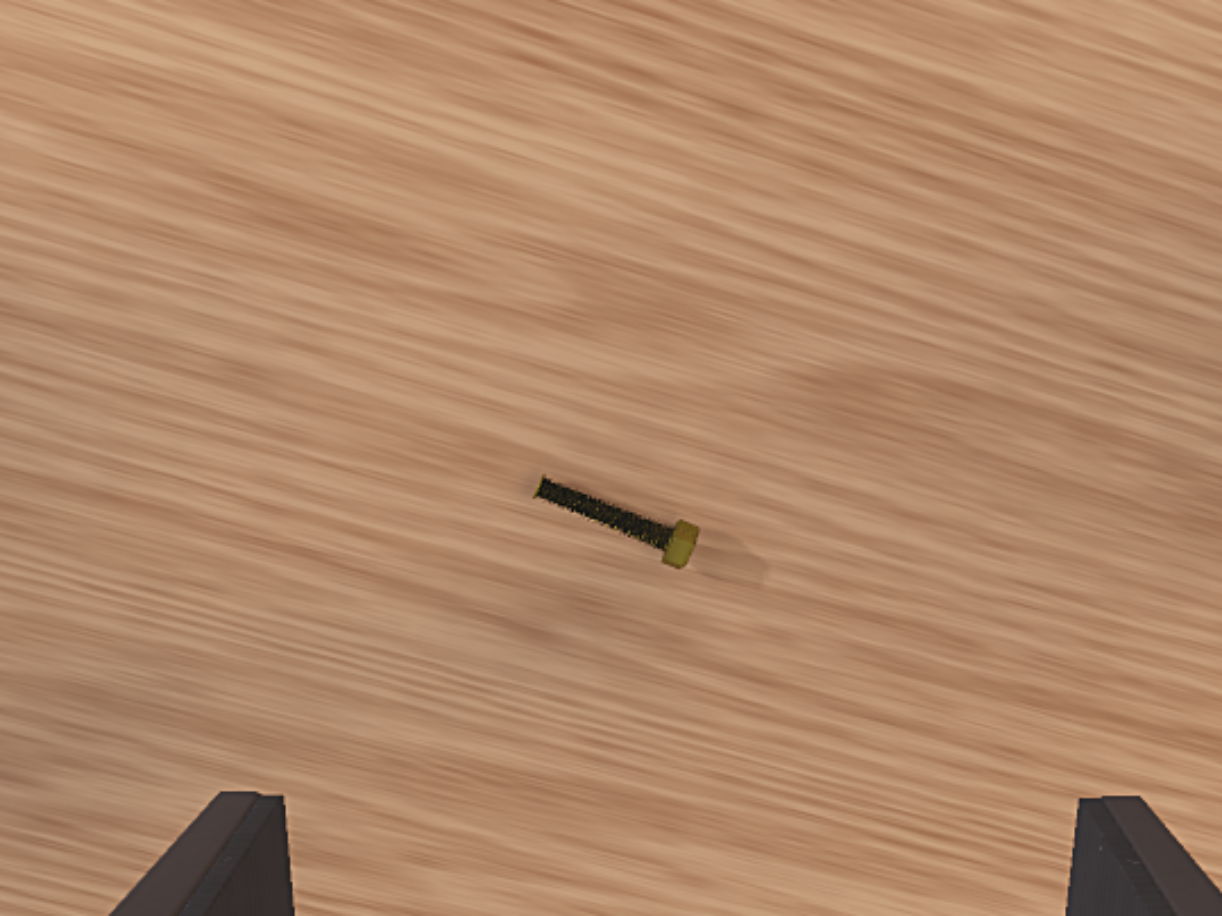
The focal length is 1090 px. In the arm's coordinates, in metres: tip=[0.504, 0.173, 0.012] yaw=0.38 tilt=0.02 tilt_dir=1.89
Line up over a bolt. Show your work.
Bolt: pixel (626, 522)
Spot straight below the gripper: (688, 573)
Offset right in the picture ≈ -0.011 m
Offset up in the picture ≈ 0.012 m
Picture right, in the arm's axes = (cos(yaw), sin(yaw)) = (cos(0.38), sin(0.38)) = (0.929, 0.371)
Picture up, in the arm's axes = (-sin(yaw), cos(yaw)) = (-0.371, 0.929)
Move = offset right * picture right + offset up * picture up = -0.011 * (0.929, 0.371) + 0.012 * (-0.371, 0.929) = (-0.015, 0.007) m
New position = tip + move = (0.504, 0.173) + (-0.015, 0.007) = (0.489, 0.180) m
Distance to move = sqrt((-0.015)^2 + 0.007^2) = 0.017 m
Lined up already (within 0.02 m)? 0.017 < 0.02, so yes
